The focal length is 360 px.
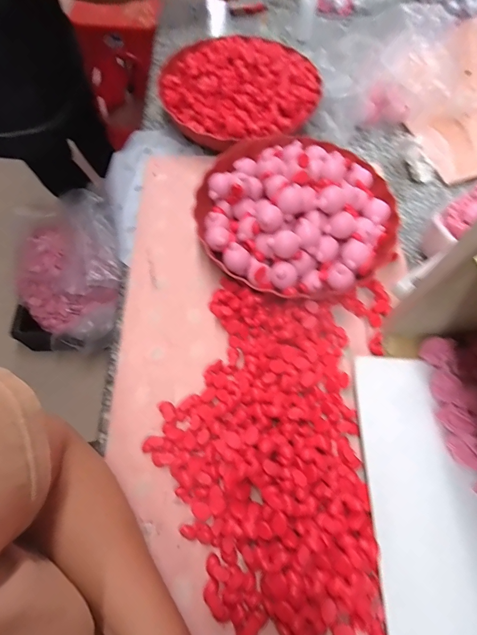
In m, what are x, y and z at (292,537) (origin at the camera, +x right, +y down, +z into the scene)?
(0.046, 0.191, 0.309)

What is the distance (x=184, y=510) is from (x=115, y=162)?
0.454m

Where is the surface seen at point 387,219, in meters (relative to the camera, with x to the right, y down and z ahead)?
(0.179, -0.118, 0.428)

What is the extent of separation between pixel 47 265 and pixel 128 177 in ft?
2.239

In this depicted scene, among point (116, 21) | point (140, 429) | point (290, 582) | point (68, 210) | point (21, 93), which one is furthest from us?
point (116, 21)

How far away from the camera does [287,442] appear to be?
325mm

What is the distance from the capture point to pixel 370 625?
0.291 meters

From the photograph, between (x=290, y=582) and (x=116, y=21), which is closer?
(x=290, y=582)

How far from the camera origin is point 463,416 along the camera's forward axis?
1.135 ft

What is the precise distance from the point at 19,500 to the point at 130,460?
14.3 cm

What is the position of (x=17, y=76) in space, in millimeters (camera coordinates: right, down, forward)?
(-479, -523, 773)

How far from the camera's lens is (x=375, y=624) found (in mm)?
291

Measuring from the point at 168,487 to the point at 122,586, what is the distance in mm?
89

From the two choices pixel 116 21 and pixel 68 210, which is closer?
pixel 68 210

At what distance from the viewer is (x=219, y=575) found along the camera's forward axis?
0.990ft

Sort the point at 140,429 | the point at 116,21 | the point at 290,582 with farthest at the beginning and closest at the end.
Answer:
the point at 116,21 > the point at 140,429 > the point at 290,582

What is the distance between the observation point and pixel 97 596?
256mm

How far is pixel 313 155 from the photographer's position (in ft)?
1.450

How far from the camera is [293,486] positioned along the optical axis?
0.315 meters

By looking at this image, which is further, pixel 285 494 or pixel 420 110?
pixel 420 110

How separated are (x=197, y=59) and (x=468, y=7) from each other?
21.05 inches

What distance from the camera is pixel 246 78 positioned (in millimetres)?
498

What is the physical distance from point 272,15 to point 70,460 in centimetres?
86.4
